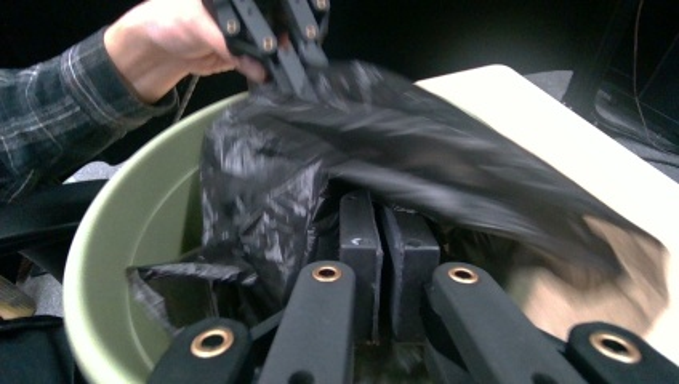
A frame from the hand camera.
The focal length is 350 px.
The depth of the spot at pixel (554, 157) exceeds that of the spot at pixel (122, 213) by 263mm.
The depth of the spot at pixel (420, 34) exceeds that of the spot at pixel (567, 151) by 714mm.
The depth of the spot at pixel (108, 269) exceeds that of the spot at pixel (455, 279) by 96mm.
The camera's distance to the spot at pixel (532, 53) comes out to 1347mm.
The spot at pixel (122, 213) and the spot at pixel (567, 151) sit about 503mm from each other.
The distance from the spot at pixel (420, 34) to the spot at pixel (108, 269) is 1218mm.
